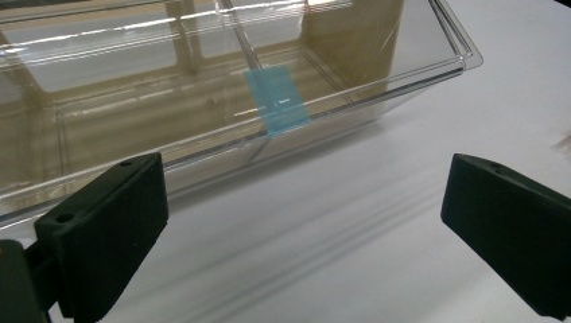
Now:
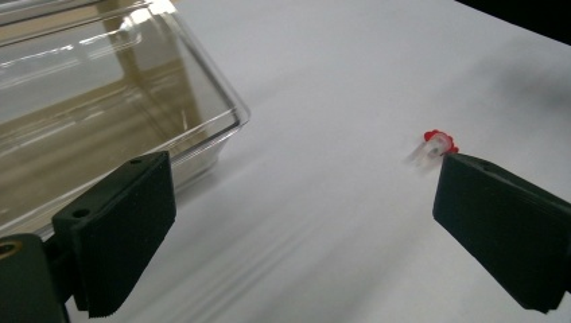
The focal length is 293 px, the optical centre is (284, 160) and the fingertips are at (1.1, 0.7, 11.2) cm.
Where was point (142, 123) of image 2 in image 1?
[313, 75]
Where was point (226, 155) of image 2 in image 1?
[400, 109]
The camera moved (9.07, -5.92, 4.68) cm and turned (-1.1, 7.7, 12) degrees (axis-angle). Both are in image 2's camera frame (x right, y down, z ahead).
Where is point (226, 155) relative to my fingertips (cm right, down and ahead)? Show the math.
Match in image 1: (400, 109)
Lens distortion: small
With the camera's turn undone = (400, 109) rotated by (1.1, -7.7, -12) degrees = (344, 87)
Shift in x = 344 - 226 = 118 px
Pixels from centre = 344 - 284 = 60 px
Depth = (focal length × move right - pixels from centre × move ahead) / shift = (293 × 9.07 - 60 × 4.68) / 118 = (2657.51 - 280.8) / 118 = 2376.71 / 118 = 20.1 cm
Right of the camera = (x - centre x) × depth / focal length = (226 - 284) × 20.1 / 293 = -4.0 cm
Down from the camera = (y - centre y) × depth / focal length = (155 - 160) × 20.1 / 293 = -0.3 cm
Offset = (right, down, depth) - fingertips = (-4.0, -0.3, 20.1) - (1.1, 0.7, 11.2) = (-5.1, -1.0, 8.9) cm
Would closing now pinch that exact spot? no
